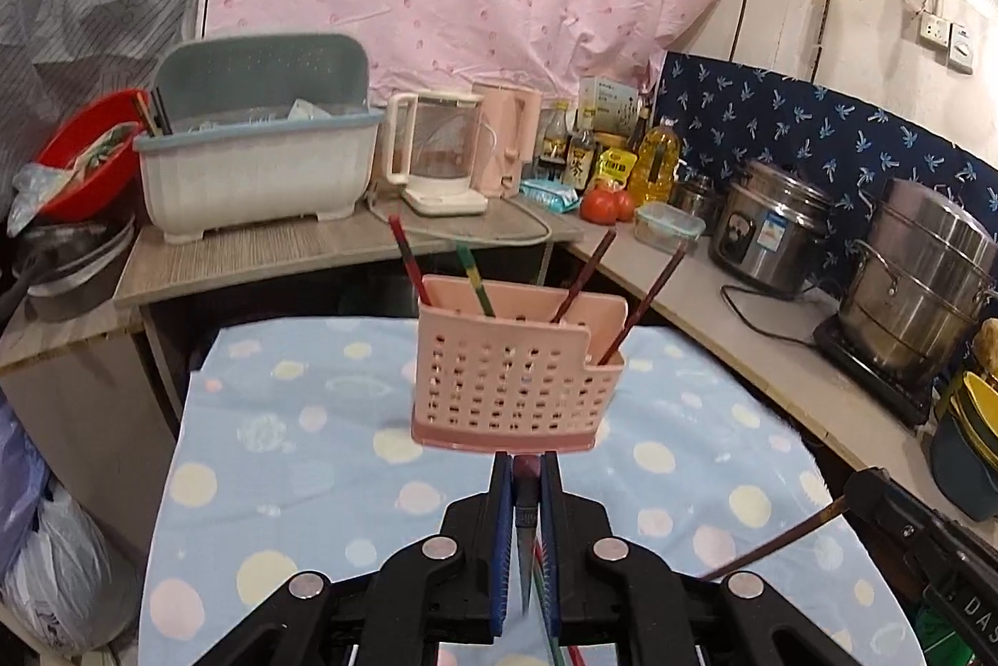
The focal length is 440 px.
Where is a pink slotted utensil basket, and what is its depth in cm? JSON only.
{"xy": [514, 384], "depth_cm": 36.8}
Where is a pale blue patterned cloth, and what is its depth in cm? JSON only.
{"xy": [298, 460], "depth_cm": 34.4}
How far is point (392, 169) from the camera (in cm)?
72.3
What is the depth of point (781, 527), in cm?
37.8
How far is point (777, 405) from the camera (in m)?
0.579
